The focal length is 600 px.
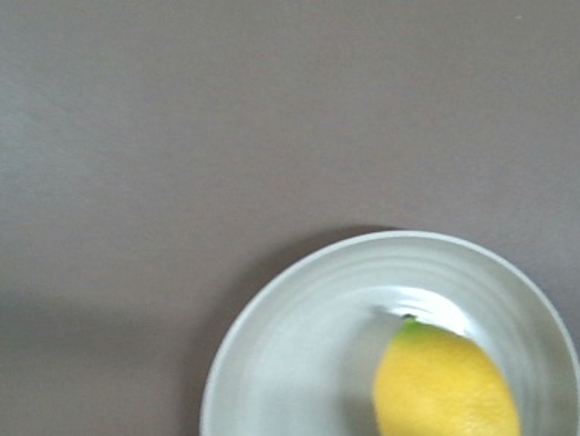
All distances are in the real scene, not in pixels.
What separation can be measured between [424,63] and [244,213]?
121 mm

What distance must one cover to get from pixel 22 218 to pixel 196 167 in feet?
0.29

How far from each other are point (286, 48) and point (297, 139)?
0.05 metres

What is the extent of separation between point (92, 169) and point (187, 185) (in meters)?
0.05

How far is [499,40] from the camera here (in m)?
0.32

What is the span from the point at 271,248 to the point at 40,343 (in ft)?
0.41

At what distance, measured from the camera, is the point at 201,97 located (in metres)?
0.30

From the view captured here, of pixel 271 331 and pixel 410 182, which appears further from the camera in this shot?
pixel 410 182

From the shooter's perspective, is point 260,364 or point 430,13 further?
point 430,13

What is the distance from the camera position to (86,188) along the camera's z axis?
29.7 centimetres

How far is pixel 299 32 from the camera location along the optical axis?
1.005 feet

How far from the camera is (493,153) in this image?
0.32m

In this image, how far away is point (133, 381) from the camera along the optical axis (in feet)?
0.98

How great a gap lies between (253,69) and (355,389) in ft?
0.56

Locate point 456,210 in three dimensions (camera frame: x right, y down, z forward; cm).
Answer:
(8.9, -0.4, 31.5)

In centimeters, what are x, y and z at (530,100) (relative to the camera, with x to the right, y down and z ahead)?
(12.8, -6.2, 31.9)

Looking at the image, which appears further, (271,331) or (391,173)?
(391,173)

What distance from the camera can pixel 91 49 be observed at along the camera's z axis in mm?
297

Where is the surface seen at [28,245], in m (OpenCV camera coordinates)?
(-0.129, 0.014, 0.295)

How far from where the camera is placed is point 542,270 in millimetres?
321

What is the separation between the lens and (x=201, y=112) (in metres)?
0.30
